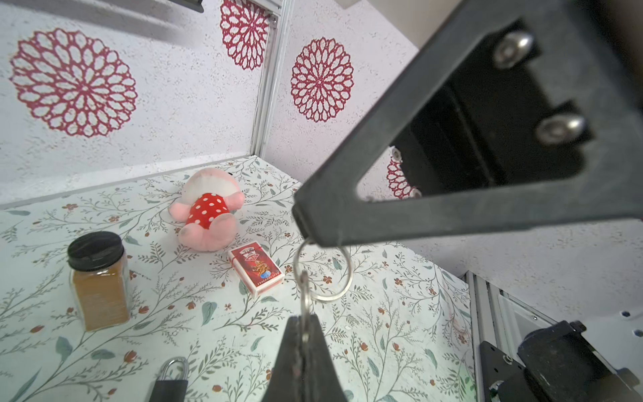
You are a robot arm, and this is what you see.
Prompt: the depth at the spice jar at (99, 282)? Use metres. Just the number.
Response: 0.231

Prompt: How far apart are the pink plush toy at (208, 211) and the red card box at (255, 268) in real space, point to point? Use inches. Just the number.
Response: 4.8

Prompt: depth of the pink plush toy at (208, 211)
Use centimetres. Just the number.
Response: 38.9

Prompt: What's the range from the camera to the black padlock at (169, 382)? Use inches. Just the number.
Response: 9.2

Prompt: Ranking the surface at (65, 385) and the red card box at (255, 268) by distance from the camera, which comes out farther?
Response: red card box at (255, 268)

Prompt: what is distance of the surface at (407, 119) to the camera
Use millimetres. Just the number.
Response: 62

